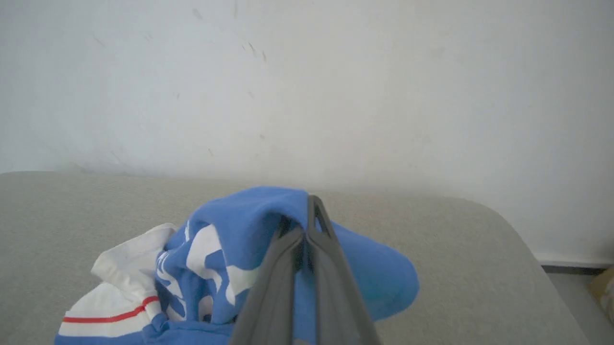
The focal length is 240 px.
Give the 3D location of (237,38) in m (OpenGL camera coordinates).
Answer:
(-0.107, 0.212, -0.375)

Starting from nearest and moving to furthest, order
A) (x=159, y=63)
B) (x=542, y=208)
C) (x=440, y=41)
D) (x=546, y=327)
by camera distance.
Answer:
(x=546, y=327), (x=440, y=41), (x=159, y=63), (x=542, y=208)

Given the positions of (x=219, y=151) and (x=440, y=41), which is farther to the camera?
(x=219, y=151)

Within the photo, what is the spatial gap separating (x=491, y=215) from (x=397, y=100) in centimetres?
24.4

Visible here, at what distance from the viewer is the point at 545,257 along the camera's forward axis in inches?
23.36

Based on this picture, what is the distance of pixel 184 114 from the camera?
0.480 meters

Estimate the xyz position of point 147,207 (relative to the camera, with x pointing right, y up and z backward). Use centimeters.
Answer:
(-25.5, -5.9, -38.2)

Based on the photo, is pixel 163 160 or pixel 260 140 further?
pixel 163 160

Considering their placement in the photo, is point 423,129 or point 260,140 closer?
point 423,129

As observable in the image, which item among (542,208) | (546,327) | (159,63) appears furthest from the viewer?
(542,208)

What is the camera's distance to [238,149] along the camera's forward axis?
51.9cm

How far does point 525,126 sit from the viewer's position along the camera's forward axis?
401 millimetres

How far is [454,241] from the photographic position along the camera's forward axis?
32.7 cm

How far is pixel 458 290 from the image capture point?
268 millimetres

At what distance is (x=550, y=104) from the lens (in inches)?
14.61

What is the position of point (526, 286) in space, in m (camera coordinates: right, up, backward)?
(0.273, -0.141, -0.275)

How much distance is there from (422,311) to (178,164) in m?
0.565

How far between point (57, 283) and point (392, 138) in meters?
0.539

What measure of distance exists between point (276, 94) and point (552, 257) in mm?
815

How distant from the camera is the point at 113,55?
41.9cm

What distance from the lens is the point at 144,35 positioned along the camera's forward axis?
15.35 inches

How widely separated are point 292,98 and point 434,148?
0.287 m

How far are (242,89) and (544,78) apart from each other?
493 millimetres
